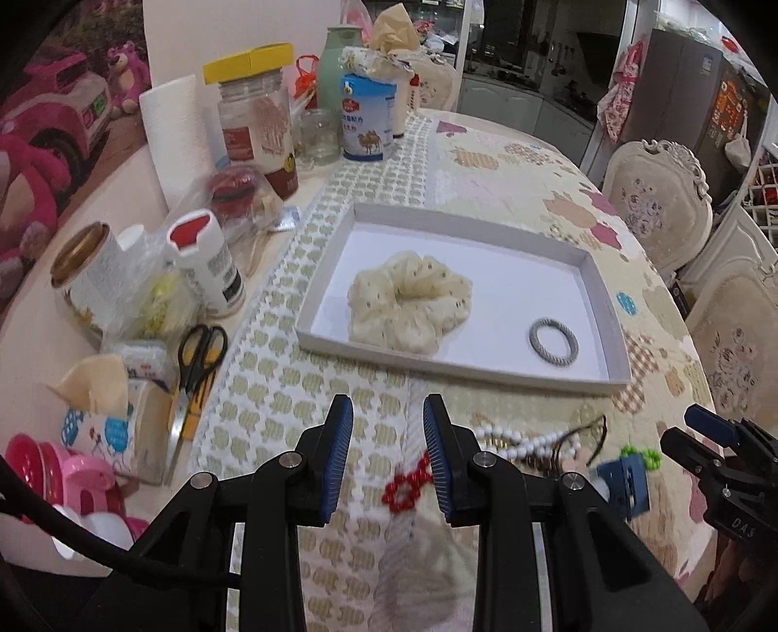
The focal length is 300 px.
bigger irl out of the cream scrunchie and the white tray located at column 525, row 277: the white tray
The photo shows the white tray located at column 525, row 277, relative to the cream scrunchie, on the right.
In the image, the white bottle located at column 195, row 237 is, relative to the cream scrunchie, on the left.
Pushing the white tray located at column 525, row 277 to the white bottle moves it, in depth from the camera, closer
